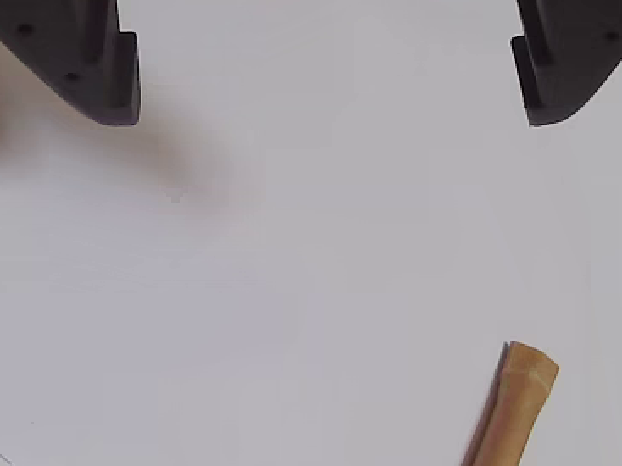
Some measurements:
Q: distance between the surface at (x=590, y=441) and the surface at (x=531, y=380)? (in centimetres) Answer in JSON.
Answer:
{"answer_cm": 6.7}
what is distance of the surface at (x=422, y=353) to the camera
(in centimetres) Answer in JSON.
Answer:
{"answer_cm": 20.5}
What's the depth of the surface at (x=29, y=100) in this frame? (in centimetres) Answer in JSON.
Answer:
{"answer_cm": 14.4}
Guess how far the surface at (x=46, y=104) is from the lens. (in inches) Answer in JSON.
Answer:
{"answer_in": 5.8}
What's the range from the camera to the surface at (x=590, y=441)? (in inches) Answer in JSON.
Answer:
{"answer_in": 9.8}
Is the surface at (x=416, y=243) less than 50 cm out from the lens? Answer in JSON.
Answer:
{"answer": true}
